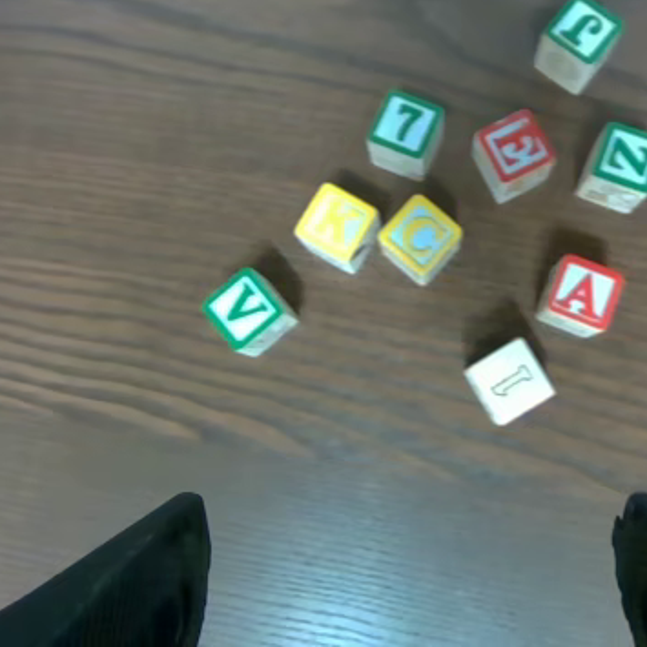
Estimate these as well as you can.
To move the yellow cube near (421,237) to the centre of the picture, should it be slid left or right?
Left.
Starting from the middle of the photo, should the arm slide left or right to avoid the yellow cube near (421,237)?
Left.
